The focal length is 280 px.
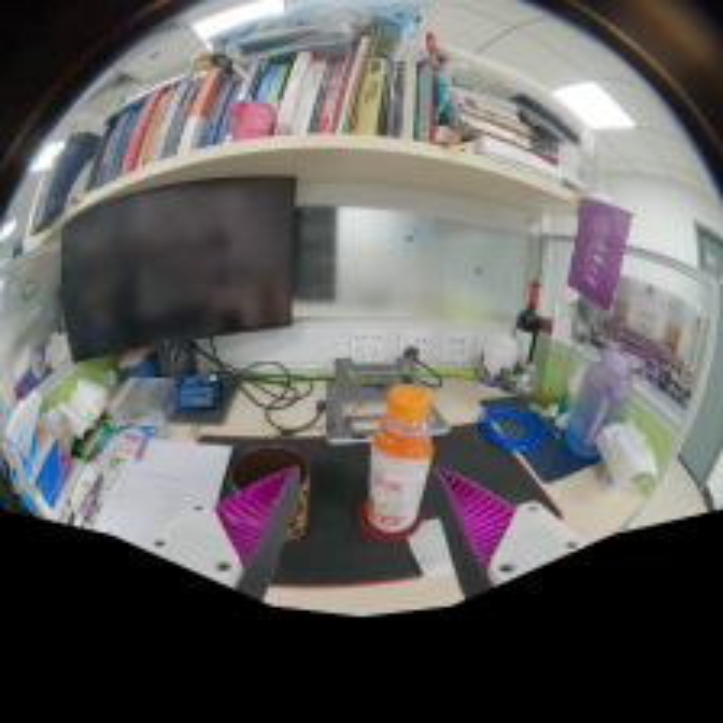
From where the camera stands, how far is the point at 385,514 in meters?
0.283

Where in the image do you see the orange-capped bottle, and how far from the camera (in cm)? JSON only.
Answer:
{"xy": [398, 463], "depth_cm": 24.3}

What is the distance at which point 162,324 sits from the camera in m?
0.457

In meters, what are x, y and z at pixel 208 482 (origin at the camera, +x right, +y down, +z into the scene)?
(-0.235, 0.186, 0.350)

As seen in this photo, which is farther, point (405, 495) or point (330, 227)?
point (330, 227)

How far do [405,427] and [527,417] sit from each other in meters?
0.438

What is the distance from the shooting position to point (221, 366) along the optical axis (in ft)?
1.987

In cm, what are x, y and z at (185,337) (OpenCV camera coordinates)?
(-36.1, -4.6, 49.1)

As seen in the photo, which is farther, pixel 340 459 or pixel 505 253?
pixel 505 253

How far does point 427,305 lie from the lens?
26.68 inches

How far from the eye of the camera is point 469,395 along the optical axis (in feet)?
2.105

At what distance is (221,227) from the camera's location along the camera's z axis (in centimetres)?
44.2

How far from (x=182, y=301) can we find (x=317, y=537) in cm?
47.8

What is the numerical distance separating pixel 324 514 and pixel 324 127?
0.575 meters

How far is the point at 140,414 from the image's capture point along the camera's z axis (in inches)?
16.15

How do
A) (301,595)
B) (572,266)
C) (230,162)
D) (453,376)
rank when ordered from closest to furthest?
(301,595) → (230,162) → (572,266) → (453,376)

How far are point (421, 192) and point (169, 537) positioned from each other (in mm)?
696

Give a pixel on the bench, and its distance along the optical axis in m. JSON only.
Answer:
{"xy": [363, 595], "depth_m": 0.229}

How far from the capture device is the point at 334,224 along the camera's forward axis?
57.1 cm
